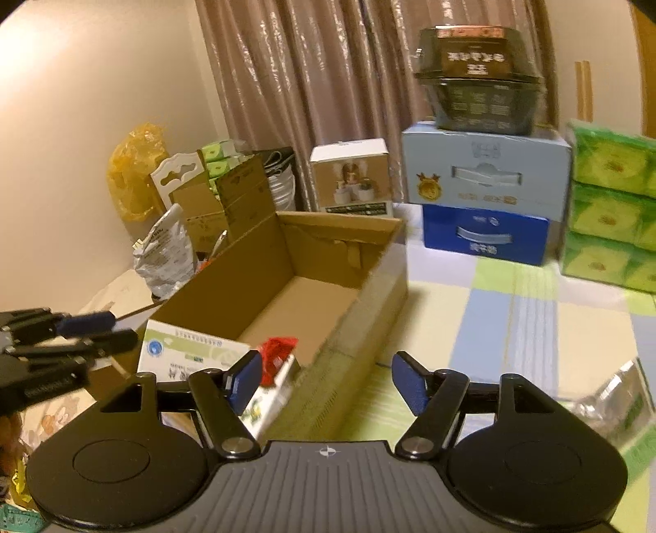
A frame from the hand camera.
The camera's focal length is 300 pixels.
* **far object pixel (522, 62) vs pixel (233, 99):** pixel (233, 99)
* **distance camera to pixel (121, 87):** 41.8 inches
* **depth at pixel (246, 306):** 17.4 inches
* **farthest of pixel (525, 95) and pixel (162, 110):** pixel (162, 110)
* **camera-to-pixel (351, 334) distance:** 10.8 inches
